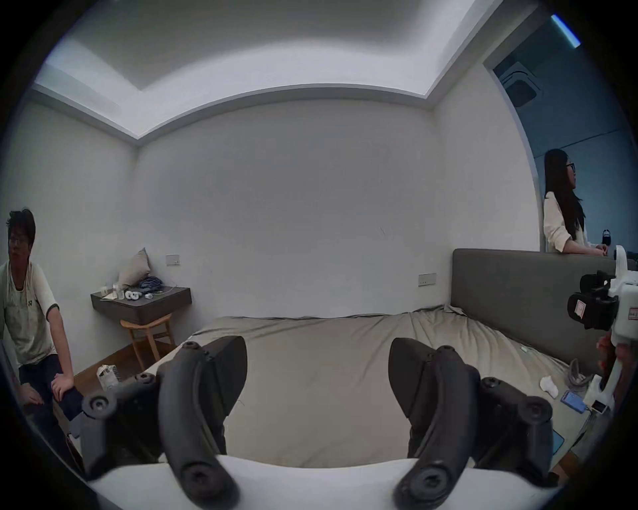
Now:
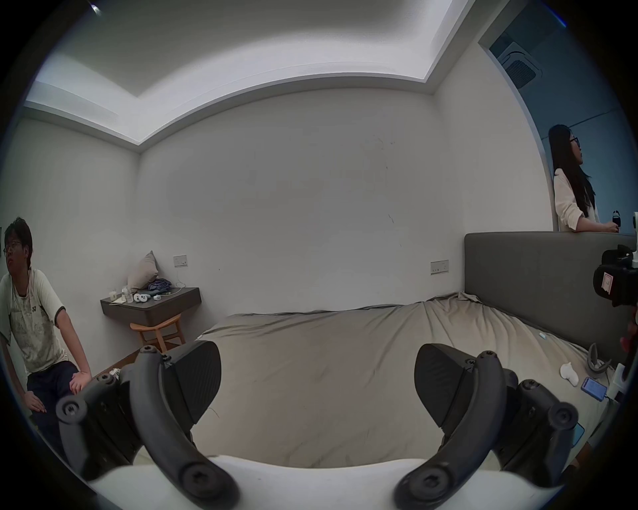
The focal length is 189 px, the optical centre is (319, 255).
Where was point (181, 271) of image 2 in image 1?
[173, 270]
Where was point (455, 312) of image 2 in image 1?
[440, 323]
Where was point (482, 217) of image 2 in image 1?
[471, 234]
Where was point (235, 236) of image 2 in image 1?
[229, 240]
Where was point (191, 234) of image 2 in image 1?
[185, 234]
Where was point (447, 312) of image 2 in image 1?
[432, 323]
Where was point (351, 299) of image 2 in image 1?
[339, 307]
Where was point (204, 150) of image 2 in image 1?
[204, 150]
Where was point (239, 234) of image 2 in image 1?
[233, 238]
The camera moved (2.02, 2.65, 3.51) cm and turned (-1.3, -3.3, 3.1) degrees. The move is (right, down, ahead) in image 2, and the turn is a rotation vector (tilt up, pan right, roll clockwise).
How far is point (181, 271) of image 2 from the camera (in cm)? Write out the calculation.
Match in image 1: (173, 270)
Lens distortion: too large to triangulate
Estimated depth ≈ 141.6 cm
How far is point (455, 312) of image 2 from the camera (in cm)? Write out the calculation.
Match in image 1: (440, 323)
Lens distortion: too large to triangulate
Estimated depth ≈ 99.7 cm
